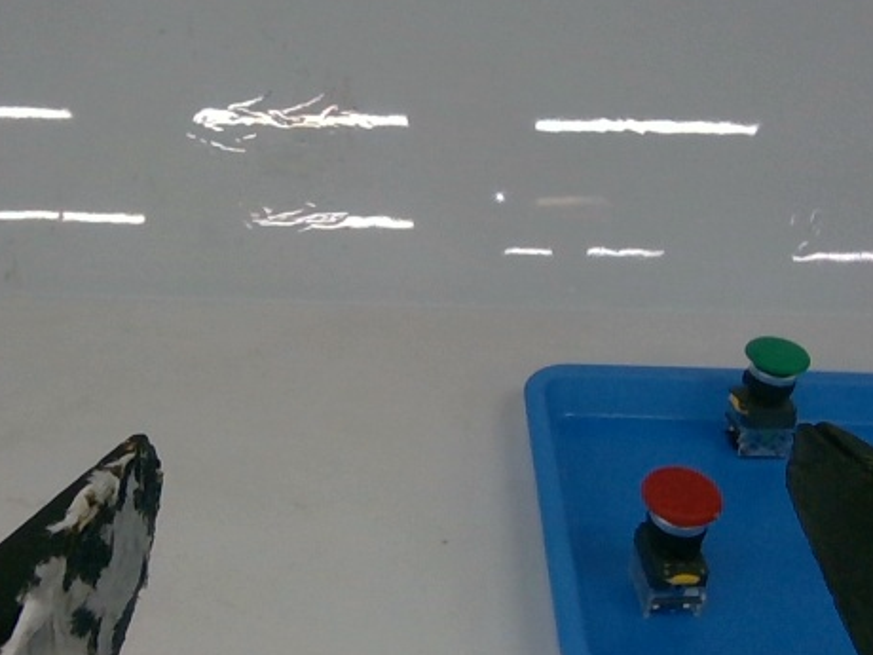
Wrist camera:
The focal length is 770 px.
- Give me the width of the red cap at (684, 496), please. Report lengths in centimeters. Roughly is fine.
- That'd be about 4 centimeters.
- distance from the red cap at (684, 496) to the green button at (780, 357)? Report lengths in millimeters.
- The distance is about 158 millimeters.
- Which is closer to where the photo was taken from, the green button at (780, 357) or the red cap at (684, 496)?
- The closer one is the red cap.
